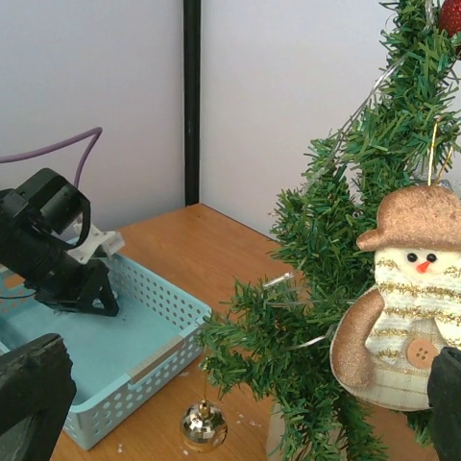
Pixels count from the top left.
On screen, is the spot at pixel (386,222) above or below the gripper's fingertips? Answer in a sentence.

In the photo, the spot at pixel (386,222) is above the gripper's fingertips.

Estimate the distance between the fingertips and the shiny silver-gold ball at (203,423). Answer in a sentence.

From the end effector fingertips to the shiny silver-gold ball at (203,423) it is 23.3 centimeters.

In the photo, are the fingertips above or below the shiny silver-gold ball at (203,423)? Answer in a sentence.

The fingertips appear above the shiny silver-gold ball at (203,423) in the photo.

